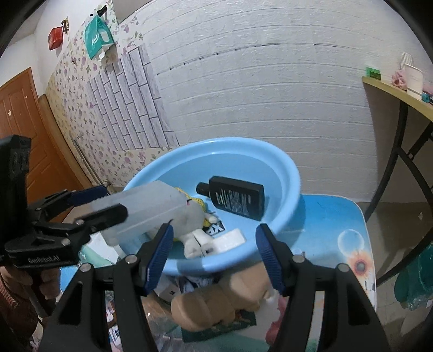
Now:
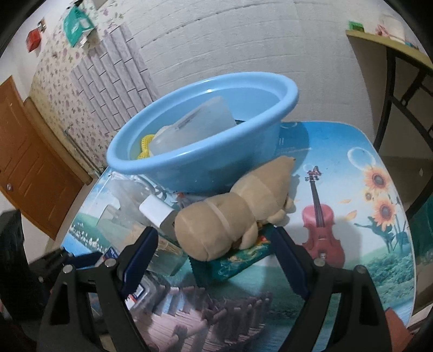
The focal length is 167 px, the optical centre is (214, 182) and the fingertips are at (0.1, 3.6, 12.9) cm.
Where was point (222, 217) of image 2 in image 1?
[208, 312]
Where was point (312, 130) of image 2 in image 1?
[311, 207]
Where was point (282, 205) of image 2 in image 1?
[258, 299]
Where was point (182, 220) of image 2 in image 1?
[177, 306]
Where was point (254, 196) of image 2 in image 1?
[236, 295]
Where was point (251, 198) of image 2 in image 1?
[233, 296]
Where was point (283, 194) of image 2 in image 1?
[261, 293]
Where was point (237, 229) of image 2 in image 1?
[218, 317]
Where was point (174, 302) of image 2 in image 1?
[165, 346]
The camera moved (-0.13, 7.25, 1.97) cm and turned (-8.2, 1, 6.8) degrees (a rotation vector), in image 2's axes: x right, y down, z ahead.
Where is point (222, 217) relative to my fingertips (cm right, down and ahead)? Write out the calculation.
Same point in image 1: (208, 312)
Lens distortion: too large to triangulate
Depth ≈ 11.1 cm
Right of the camera = (x − centre x) × depth / focal length = (222 − 214) × 11.1 / 167 = 0.5 cm
Down from the camera = (y − centre y) × depth / focal length = (217 − 182) × 11.1 / 167 = 2.3 cm
From the fingertips = (right, down, depth) − fingertips = (0.5, 2.3, 11.1) − (0.1, 3.6, 12.9) = (0.4, -1.3, -1.8) cm
Would the fingertips close on that exact spot? maybe
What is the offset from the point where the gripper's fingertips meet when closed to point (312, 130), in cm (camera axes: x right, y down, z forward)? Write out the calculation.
Same point in image 1: (311, 207)
Lens distortion: too large to triangulate
Depth ≈ 22.9 cm
Right of the camera ≈ 16.1 cm
Down from the camera ≈ -8.5 cm
From the fingertips = (right, down, depth) − fingertips = (16.1, -8.5, 22.9) − (0.1, 3.6, 12.9) = (16.0, -12.1, 10.0) cm
Would the fingertips close on that exact spot? no
